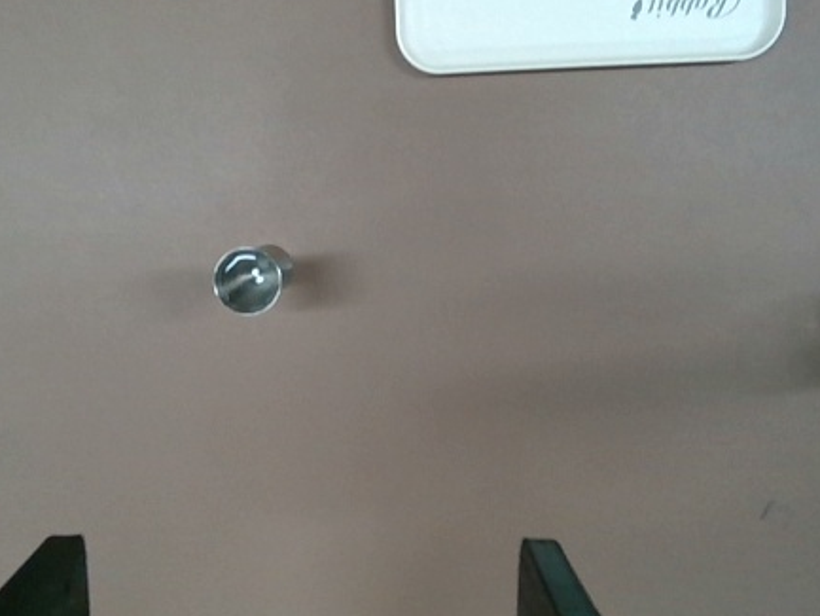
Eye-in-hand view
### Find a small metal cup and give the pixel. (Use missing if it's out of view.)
x=249, y=279

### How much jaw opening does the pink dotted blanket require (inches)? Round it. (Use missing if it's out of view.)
missing

